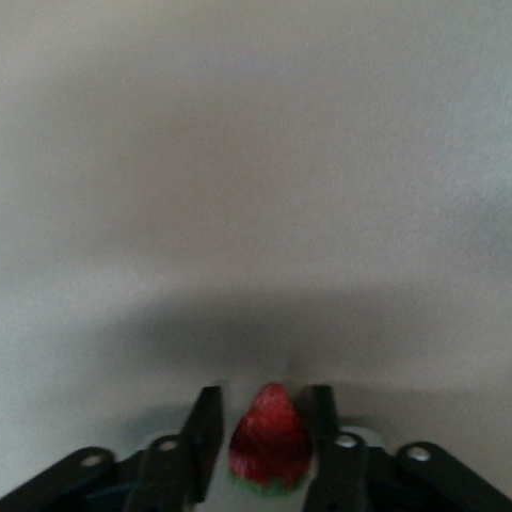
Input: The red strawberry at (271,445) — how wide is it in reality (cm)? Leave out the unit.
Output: 2.9
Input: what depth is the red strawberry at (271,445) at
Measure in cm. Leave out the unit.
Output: 14.2
